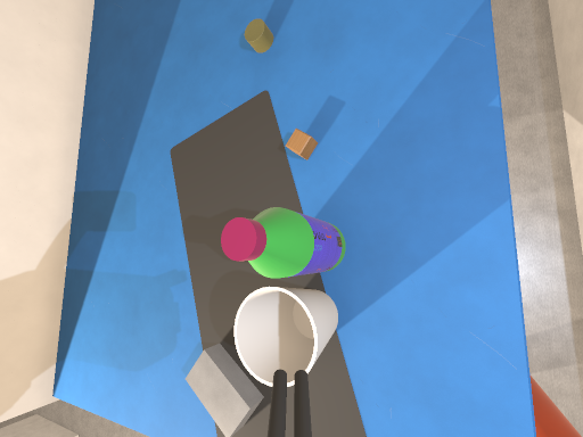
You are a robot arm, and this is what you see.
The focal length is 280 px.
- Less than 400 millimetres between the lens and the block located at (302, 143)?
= yes
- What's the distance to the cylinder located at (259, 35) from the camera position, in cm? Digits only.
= 38.9
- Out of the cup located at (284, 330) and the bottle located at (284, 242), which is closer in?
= bottle
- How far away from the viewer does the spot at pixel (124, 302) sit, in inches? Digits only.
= 19.1
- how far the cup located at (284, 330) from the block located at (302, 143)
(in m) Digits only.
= 0.218
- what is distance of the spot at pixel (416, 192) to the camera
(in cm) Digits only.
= 29.9
